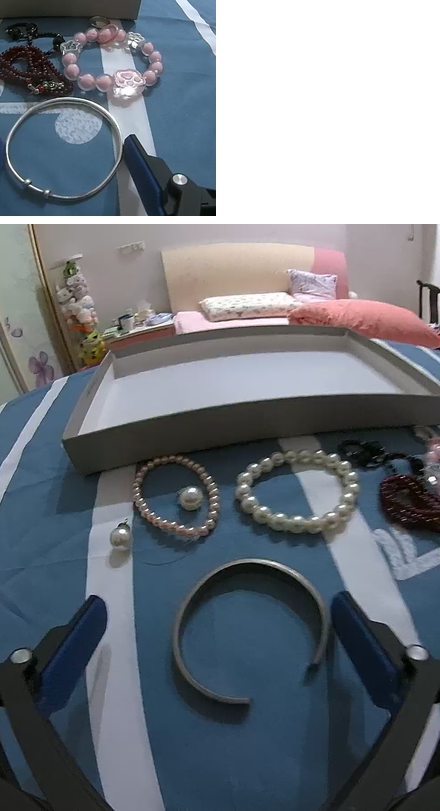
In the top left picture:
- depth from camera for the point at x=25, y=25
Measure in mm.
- ~183 mm
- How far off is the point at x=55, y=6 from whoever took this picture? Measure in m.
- ~0.186 m
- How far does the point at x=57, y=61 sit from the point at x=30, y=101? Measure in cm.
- ~4.4 cm
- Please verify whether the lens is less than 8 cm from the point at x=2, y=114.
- nope
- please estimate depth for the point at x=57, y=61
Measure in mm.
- ~162 mm
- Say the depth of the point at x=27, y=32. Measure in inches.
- ~6.7 in
